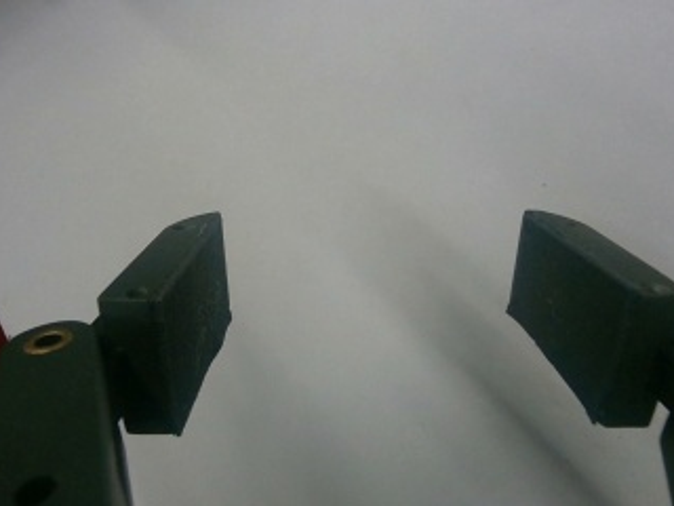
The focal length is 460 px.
What's the distance from my viewpoint to the surface at (x=133, y=254)?
A. 200.2 cm
B. 92.2 cm
C. 19.6 cm
D. 42.5 cm
C.
Depth estimate for the surface at (x=22, y=289), please.
A. 20.9 cm
B. 12.9 cm
A.
distance from camera to the surface at (x=55, y=157)?
A. 93.4 cm
B. 47.3 cm
C. 24.0 cm
C.
So how far away from us is the surface at (x=464, y=412) in this picture?
A. 13.1 cm
B. 20.5 cm
A.
